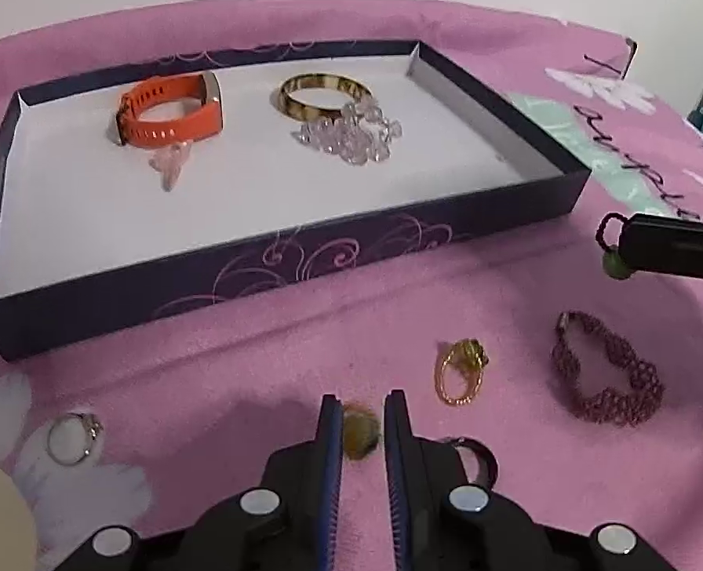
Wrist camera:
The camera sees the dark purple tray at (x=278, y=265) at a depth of 181 mm.
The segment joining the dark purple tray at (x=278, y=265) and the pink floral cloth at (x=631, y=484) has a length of 159 mm.
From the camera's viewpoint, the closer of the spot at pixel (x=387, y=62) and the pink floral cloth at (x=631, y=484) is the pink floral cloth at (x=631, y=484).
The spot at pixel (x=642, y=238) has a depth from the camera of 162 mm.
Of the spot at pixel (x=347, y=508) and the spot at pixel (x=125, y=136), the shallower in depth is the spot at pixel (x=347, y=508).
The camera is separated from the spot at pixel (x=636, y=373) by 184 mm.
